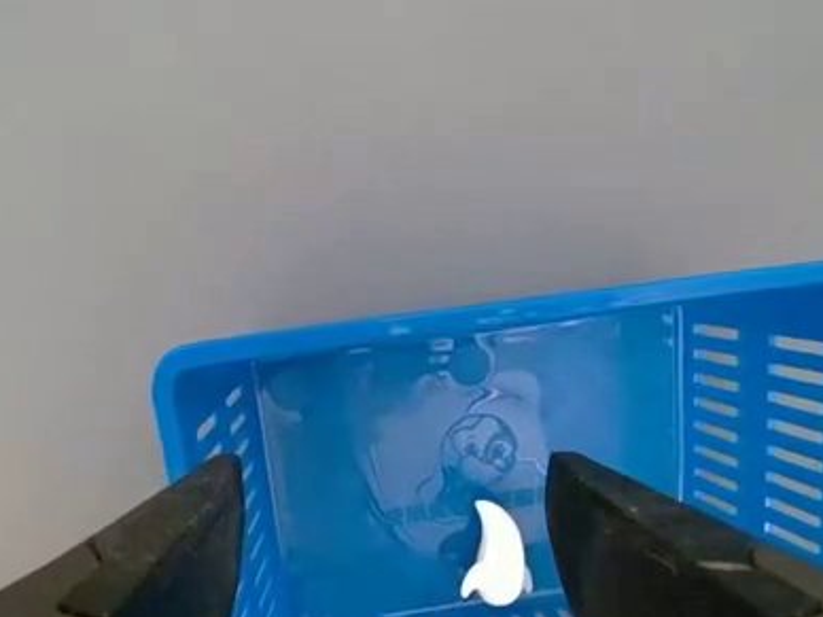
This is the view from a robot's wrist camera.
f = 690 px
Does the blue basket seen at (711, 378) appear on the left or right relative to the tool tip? The blue basket seen at (711, 378)? right.
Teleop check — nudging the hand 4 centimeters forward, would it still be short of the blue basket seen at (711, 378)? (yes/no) Yes
